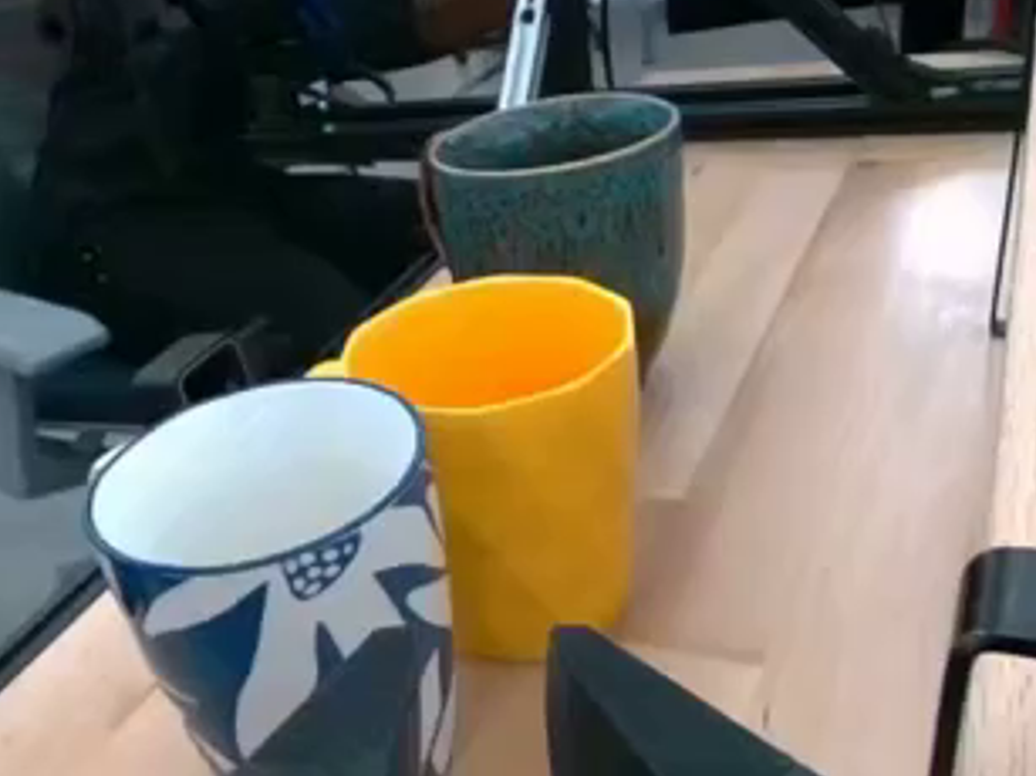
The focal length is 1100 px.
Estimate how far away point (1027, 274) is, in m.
0.199
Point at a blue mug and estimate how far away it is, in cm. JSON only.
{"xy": [258, 511], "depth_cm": 27.7}
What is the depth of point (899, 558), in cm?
35.8
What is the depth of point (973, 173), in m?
0.618
